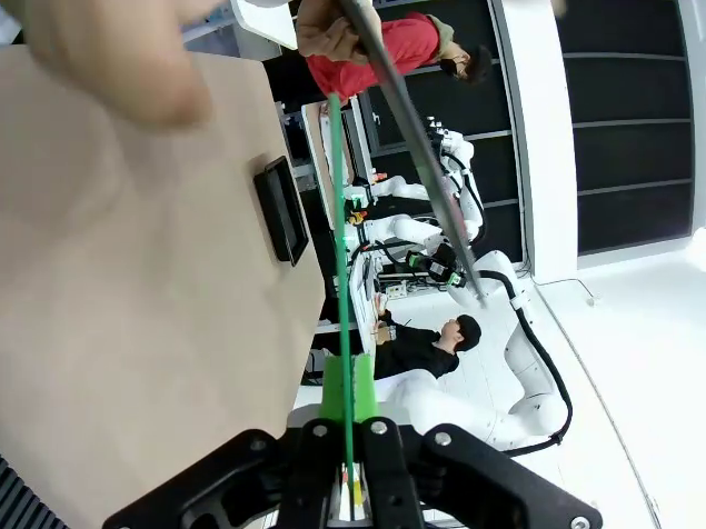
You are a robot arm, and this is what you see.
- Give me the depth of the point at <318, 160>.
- Around 5.9 ft.
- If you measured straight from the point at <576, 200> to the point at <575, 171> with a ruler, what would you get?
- Around 1.2 ft.
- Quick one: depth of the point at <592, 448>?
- Around 8.1 ft.
